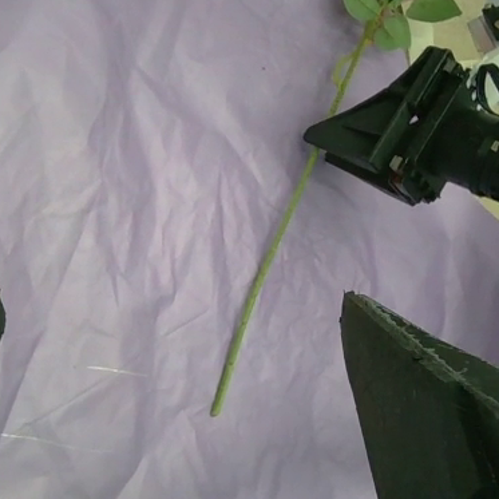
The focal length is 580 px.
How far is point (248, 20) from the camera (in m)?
0.467
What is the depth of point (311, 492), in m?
0.461
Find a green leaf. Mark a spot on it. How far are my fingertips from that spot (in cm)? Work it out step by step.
Where the fingertips would meet: pixel (171, 301), depth ≈ 14.8 cm
Green leaf: pixel (432, 8), depth ≈ 56.0 cm
Forward = object depth - fingertip depth = 56.0 - 14.8 = 41.2 cm
Right of the fingertips ≈ 23.3 cm
Down from the fingertips ≈ -21.8 cm
Straight-line distance = √(forward² + right² + down²) = √(41.2² + 23.3² + (-21.8)²) = 52.1 cm
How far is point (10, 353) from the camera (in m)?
0.314
